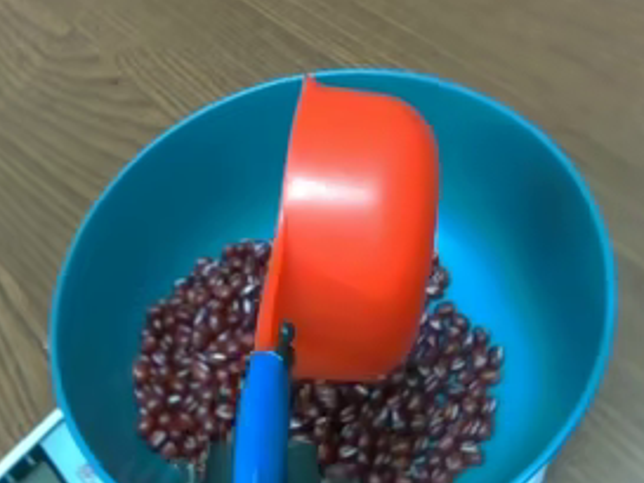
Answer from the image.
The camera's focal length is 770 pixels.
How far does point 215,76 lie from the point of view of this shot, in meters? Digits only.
0.444
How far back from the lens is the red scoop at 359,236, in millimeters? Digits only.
140
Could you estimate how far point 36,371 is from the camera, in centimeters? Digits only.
34.5
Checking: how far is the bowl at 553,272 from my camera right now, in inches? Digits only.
9.7
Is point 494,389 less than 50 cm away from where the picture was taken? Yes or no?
yes
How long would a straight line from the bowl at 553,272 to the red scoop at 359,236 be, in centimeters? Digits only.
12.7
